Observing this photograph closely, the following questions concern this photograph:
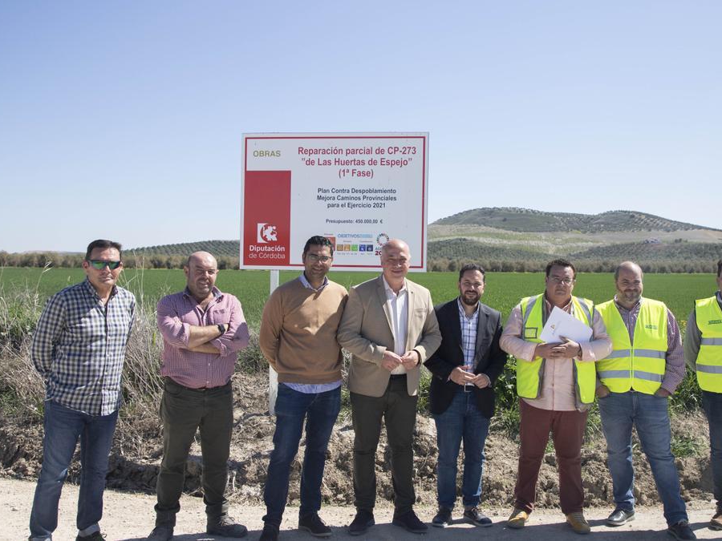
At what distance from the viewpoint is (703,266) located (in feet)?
191

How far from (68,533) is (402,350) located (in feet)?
9.37

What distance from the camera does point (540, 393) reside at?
476 centimetres

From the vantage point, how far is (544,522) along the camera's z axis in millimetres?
5037

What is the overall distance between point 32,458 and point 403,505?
4.13 metres

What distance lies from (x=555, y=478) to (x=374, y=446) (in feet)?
7.13

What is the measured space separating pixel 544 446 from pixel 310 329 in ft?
6.86

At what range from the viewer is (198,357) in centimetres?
455

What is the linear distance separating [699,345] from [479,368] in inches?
71.3

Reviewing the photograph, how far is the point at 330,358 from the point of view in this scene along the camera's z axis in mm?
4668

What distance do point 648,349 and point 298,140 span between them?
409 cm

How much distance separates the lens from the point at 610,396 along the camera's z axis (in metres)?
4.77

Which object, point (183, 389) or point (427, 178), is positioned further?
point (427, 178)

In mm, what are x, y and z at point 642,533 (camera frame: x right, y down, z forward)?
(2177, 2032, 4637)

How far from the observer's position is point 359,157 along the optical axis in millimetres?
6651

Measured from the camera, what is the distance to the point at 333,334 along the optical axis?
4702mm

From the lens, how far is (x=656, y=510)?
5359 millimetres

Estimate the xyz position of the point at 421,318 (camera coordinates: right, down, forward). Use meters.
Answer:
(0.48, 0.38, 4.84)

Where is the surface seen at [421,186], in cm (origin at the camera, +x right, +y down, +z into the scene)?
(65, -90, 658)

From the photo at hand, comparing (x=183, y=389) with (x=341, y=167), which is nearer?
(x=183, y=389)
